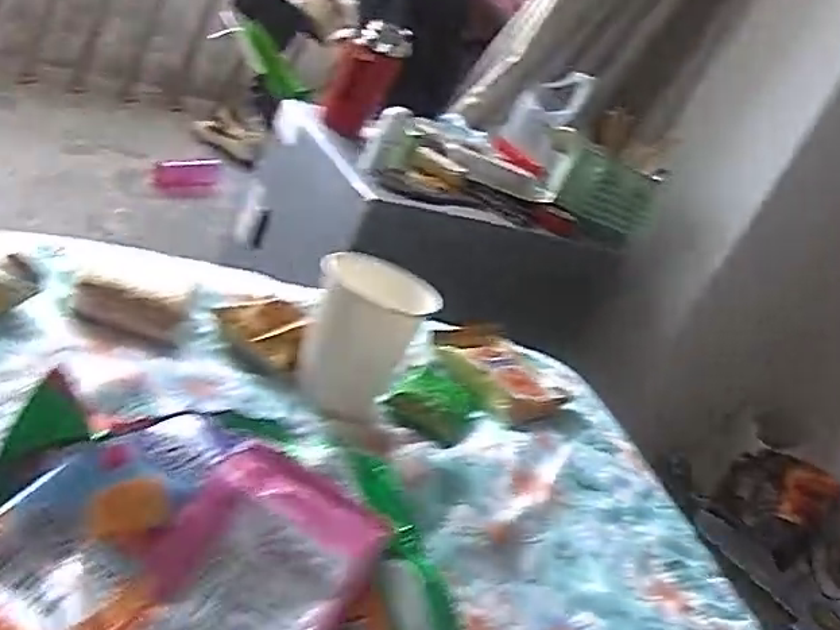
Input: Point to a white paper cup.
Output: (366, 341)
